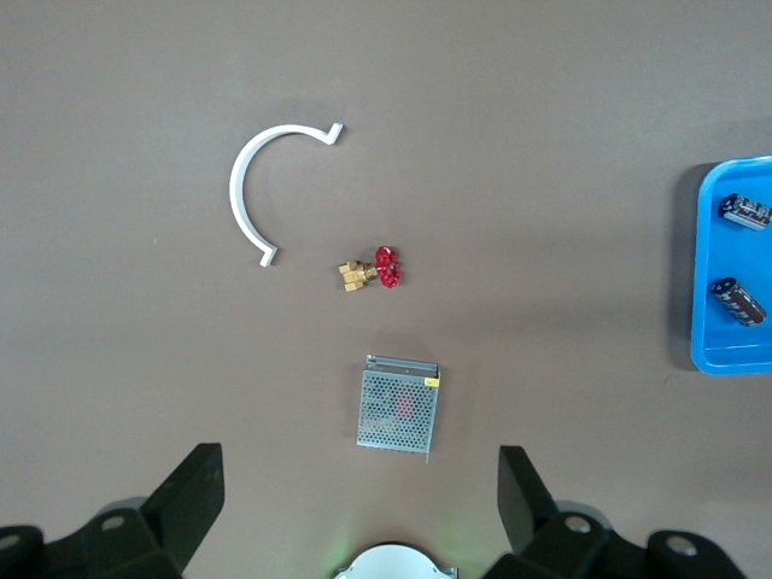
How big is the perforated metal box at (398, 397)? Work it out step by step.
Physical size ≈ 12.2 cm
Opposite edges: (391, 448), (404, 360)
Size in the image = √((404 − 391)² + (448 − 360)²) = 89 px
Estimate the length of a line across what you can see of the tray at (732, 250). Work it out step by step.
Physical size ≈ 26.4 cm
Opposite edges: (731, 159), (731, 374)
Size in the image = 374 − 159 = 215 px
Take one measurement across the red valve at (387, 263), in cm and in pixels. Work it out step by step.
Physical size ≈ 5.0 cm
Opposite edges: (387, 246), (387, 287)
Size in the image = 287 − 246 = 41 px
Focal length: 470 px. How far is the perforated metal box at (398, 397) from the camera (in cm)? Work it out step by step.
Distance = focal length × physical size / size in the image = 470 × 12.2 / 89 = 64.4 cm
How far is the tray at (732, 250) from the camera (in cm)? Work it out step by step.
Distance = focal length × physical size / size in the image = 470 × 26.4 / 215 = 57.7 cm
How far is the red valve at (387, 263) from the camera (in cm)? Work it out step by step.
Distance = focal length × physical size / size in the image = 470 × 5.0 / 41 = 57.3 cm
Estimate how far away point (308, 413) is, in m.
0.664
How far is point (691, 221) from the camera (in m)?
0.574
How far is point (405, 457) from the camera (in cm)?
67.1
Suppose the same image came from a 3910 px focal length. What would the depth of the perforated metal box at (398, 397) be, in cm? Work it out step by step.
Distance = focal length × physical size / size in the image = 3910 × 12.2 / 89 = 536.0 cm
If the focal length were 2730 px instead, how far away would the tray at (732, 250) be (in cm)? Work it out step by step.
Distance = focal length × physical size / size in the image = 2730 × 26.4 / 215 = 335.2 cm
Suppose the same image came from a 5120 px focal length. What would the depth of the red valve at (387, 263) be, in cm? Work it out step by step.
Distance = focal length × physical size / size in the image = 5120 × 5.0 / 41 = 624.4 cm
